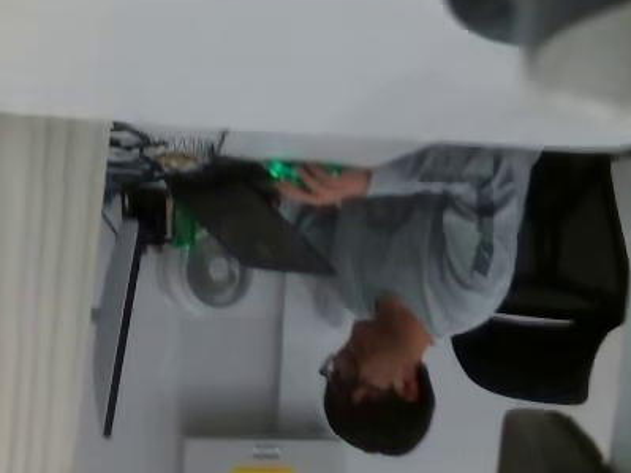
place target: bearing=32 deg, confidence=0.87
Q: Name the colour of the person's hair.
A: Black
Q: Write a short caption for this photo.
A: An upside-down view of a person in glasses working at a laptop on a white desk.
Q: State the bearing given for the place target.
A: The bearing given for the place target is 32 degrees.
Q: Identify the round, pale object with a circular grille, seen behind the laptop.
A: A fan
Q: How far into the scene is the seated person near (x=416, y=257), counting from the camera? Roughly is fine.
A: 177 cm
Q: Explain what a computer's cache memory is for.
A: Cache memory keeps frequently used data close to the processor so it can be reached faster.
